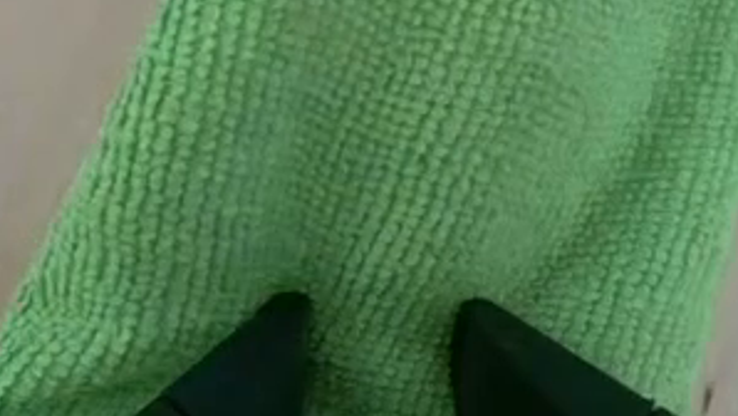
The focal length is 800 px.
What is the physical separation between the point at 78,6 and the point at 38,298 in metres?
0.037

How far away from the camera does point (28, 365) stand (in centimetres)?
9.0

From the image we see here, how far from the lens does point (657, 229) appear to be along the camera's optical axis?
106 millimetres

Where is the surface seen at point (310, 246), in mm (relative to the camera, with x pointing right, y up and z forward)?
(-7, -5, 100)

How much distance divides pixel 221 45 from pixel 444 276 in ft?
0.129

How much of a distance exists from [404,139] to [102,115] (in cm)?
3.8

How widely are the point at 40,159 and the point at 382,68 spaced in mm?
44

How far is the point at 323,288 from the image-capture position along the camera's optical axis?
10.1 centimetres

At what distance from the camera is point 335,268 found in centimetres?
10.1

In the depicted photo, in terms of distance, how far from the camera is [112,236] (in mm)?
91

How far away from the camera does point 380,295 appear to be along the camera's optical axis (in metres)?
0.101

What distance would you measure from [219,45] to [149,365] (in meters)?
0.039

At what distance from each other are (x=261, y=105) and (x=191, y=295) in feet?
0.079

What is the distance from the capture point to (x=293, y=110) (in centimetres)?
9.6

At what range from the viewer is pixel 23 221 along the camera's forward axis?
9.7 centimetres

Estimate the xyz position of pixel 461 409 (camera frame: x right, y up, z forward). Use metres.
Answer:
(0.011, -0.024, 0.097)

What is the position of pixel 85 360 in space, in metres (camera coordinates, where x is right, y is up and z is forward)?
(-0.033, -0.018, 0.092)

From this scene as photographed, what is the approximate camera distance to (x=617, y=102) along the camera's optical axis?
0.107m
